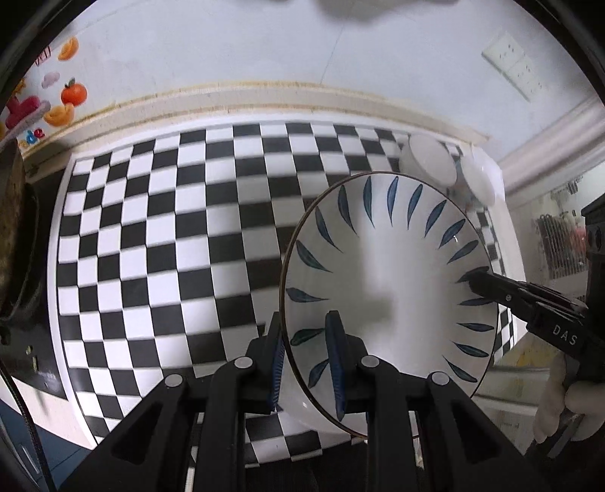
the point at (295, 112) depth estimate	0.355m
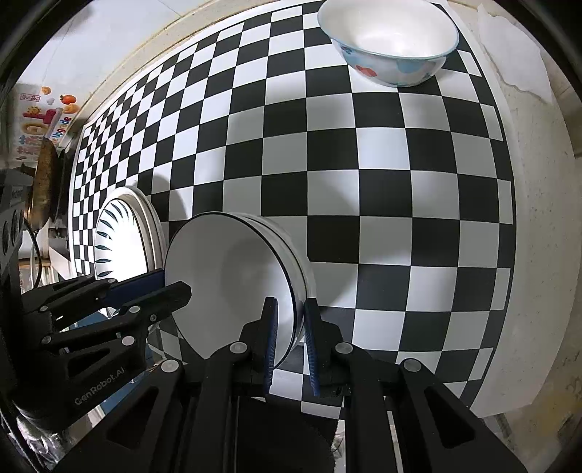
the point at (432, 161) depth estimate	0.144m
